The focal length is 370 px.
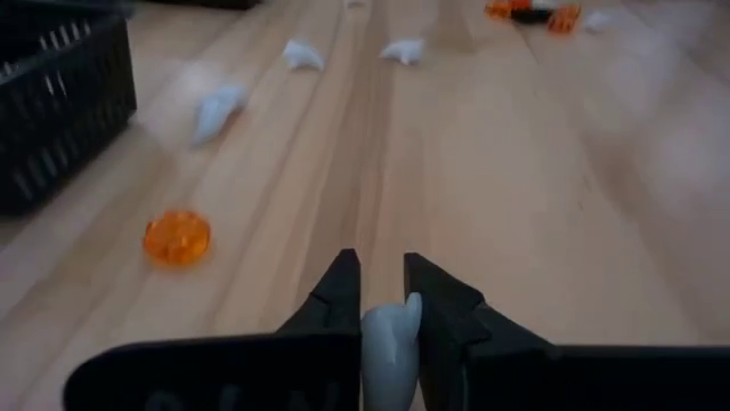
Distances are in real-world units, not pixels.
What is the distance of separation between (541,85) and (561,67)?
41 mm

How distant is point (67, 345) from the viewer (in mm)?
116

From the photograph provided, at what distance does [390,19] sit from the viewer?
1.129 ft

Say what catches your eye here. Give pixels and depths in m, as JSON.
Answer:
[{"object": "white trinket", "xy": [391, 337], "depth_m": 0.082}]

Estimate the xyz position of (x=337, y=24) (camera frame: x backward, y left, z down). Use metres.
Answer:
(-0.329, 0.027, -0.165)

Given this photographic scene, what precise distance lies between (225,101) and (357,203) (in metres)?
0.114

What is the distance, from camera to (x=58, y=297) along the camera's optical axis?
0.418ft

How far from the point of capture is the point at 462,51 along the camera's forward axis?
0.968 feet

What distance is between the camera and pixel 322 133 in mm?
206

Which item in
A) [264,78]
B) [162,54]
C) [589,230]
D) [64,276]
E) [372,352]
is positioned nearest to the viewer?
[372,352]

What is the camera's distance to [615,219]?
166mm

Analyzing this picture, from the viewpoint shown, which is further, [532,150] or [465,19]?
[465,19]

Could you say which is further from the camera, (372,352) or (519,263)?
(519,263)

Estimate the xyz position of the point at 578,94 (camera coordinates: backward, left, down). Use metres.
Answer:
(-0.253, -0.146, -0.079)

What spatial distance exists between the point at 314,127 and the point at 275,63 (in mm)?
91

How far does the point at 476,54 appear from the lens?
29.4cm

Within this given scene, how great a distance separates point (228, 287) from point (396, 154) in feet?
0.347

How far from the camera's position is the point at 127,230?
15.0 centimetres
